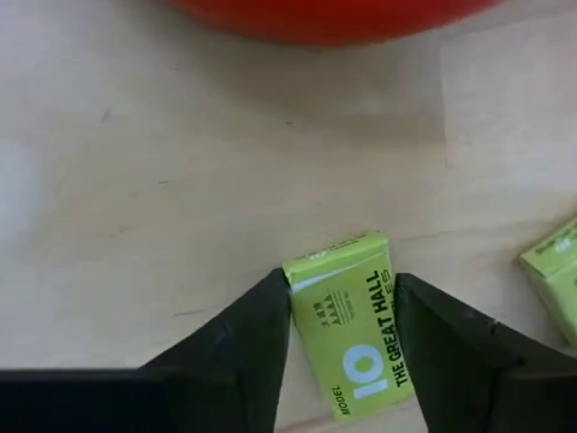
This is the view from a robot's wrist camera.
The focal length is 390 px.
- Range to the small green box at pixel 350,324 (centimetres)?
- 10.6 centimetres.
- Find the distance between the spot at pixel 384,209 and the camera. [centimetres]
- 11.6 centimetres.
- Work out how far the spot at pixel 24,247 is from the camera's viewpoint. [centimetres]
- 10.2 centimetres.
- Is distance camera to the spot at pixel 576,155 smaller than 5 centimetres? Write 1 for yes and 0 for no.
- 0
